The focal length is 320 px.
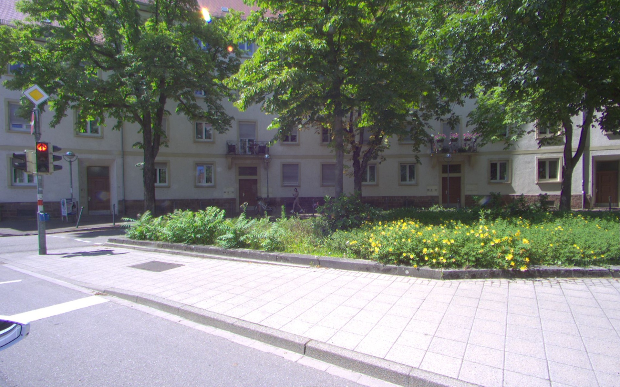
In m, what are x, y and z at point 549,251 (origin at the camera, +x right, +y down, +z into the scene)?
(3.79, 0.79, 5.02)

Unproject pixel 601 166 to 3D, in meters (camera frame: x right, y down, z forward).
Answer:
(19.59, -2.10, 21.33)

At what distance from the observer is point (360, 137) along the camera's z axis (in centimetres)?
2040

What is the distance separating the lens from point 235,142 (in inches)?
908

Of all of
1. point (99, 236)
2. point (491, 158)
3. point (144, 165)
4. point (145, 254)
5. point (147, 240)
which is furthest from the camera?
point (491, 158)

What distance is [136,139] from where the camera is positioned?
68.4 feet

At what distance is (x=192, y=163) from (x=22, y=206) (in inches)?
377

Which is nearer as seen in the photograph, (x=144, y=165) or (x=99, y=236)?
(x=99, y=236)

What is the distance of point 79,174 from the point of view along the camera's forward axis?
63.8ft

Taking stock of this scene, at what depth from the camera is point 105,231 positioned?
1390 cm

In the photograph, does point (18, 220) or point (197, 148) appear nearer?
point (18, 220)

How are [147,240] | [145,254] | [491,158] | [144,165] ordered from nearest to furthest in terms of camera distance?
[145,254], [147,240], [144,165], [491,158]

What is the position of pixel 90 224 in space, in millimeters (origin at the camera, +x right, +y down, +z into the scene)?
(-11183, 1236, 16121)

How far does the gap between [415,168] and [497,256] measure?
20296 millimetres

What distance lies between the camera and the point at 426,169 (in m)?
24.0

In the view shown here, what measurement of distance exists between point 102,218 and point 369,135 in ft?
61.2

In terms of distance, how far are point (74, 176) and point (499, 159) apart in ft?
92.6

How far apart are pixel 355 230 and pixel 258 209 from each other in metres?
14.8

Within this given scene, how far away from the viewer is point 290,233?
8.59 metres

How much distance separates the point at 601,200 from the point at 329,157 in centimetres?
1861

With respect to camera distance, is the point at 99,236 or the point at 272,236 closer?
the point at 272,236

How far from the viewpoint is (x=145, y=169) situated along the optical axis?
17.9 m

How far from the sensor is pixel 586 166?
2109cm
